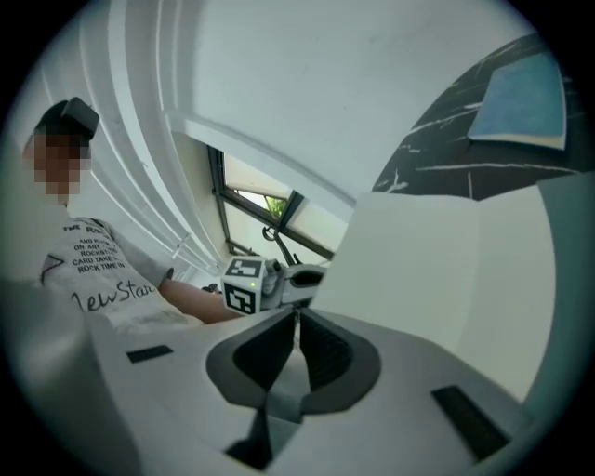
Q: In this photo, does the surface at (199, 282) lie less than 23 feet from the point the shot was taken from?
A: yes
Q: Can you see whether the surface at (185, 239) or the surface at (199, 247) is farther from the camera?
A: the surface at (199, 247)
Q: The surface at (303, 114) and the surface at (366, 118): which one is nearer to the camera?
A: the surface at (366, 118)
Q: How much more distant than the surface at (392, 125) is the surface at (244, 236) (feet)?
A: ~7 feet
